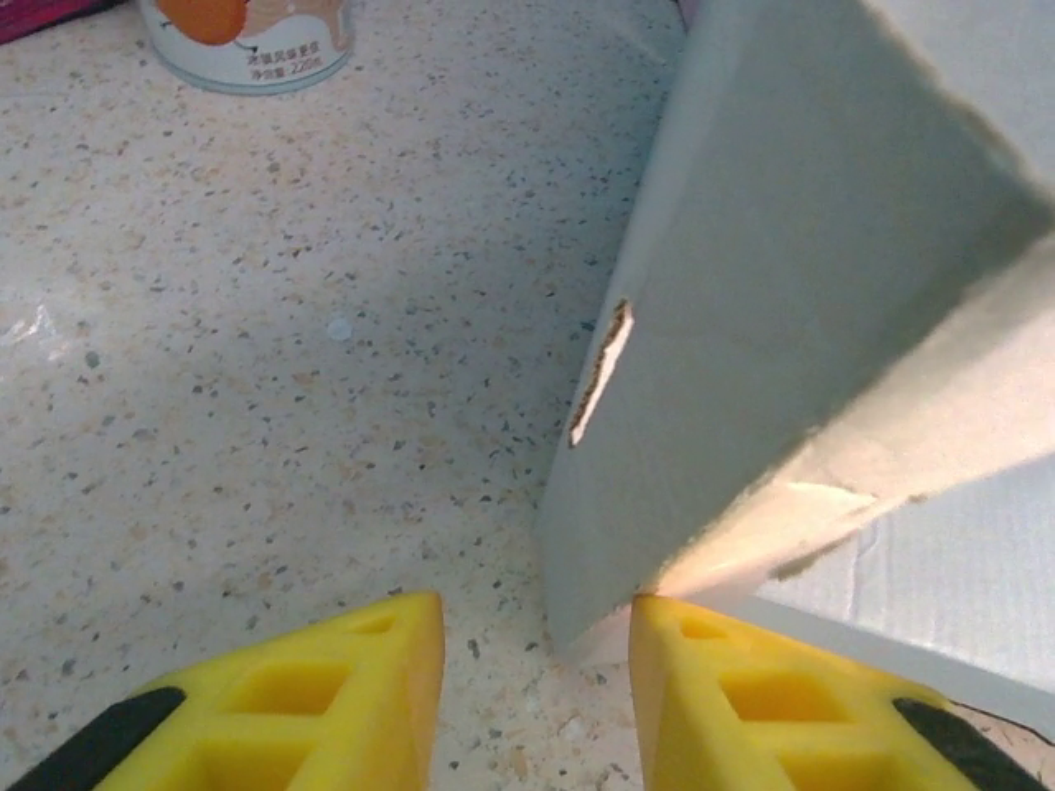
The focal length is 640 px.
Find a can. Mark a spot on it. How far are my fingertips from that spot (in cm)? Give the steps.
Where the fingertips would meet: pixel (536, 630), depth ≈ 9.3 cm
Can: pixel (251, 48), depth ≈ 21.6 cm
Ahead = object depth − fingertip depth = 21.6 − 9.3 = 12.3 cm
Right of the fingertips ≈ -9.5 cm
Down from the fingertips ≈ -15.2 cm
Total distance = √(ahead² + right² + down²) = √(12.3² + (-9.5)² + (-15.2)²) = 21.7 cm
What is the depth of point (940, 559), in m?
0.168
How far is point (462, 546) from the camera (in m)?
0.155
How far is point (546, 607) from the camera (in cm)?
14.7
